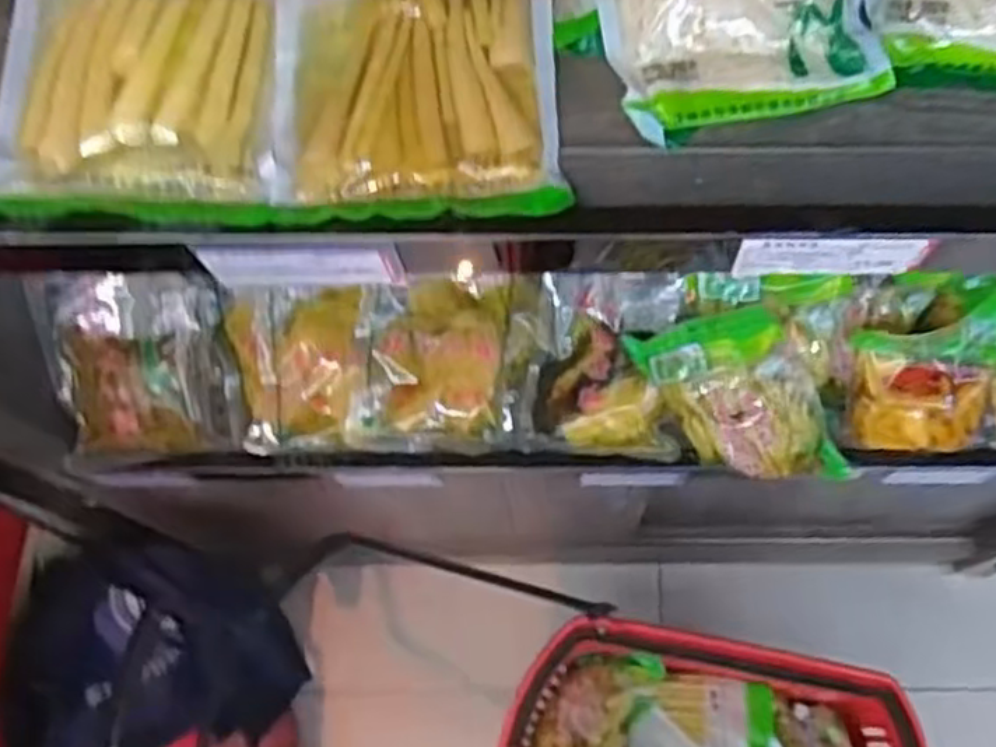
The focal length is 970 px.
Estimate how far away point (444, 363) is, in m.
0.91
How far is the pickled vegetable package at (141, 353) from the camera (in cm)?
89.8
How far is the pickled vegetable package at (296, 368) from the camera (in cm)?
92.0
